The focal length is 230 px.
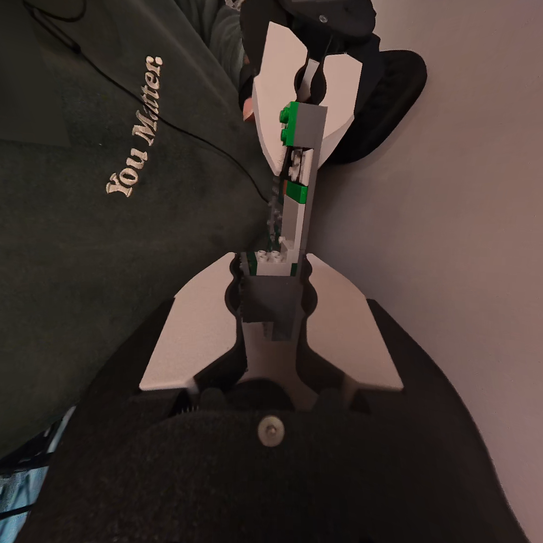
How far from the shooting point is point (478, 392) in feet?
0.443

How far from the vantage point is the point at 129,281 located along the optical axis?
0.174 metres

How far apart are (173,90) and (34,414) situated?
27.0 cm

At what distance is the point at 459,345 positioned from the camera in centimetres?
14.7

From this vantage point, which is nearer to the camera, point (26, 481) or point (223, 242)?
point (223, 242)

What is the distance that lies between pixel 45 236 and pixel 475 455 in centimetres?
22.0

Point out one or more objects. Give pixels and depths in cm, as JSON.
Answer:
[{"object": "tabletop", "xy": [440, 264], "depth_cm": 16.8}, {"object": "lego build", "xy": [296, 211], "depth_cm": 11.9}]

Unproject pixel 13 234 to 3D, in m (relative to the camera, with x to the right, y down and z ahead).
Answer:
(-0.153, -0.022, 0.136)

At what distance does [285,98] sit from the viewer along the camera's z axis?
0.132 metres

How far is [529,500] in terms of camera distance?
11.2cm

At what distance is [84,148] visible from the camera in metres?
0.158

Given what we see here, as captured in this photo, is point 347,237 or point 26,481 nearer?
point 347,237

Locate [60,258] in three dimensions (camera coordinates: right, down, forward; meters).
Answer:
(-0.138, -0.008, 0.149)

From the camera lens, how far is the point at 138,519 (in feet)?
0.126

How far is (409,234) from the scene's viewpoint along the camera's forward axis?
0.188 metres

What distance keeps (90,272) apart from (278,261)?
13.5 centimetres

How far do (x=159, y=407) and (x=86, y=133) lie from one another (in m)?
0.193

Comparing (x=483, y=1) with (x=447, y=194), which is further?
(x=483, y=1)
